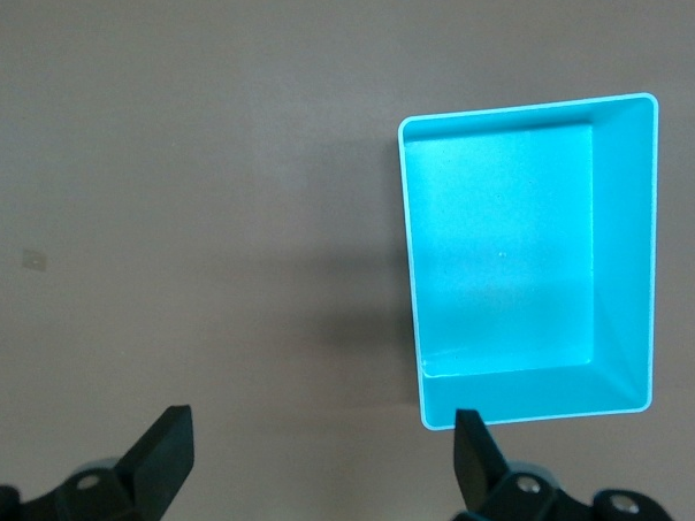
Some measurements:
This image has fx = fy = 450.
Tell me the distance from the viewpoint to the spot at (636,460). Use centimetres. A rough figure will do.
57 centimetres.
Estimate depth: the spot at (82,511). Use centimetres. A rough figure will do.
10 centimetres.
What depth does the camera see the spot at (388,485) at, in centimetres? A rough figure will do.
59 centimetres.
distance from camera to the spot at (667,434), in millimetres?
563 millimetres.
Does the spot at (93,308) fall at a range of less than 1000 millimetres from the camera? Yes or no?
Yes.
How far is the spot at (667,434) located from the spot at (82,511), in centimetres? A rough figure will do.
69 centimetres.
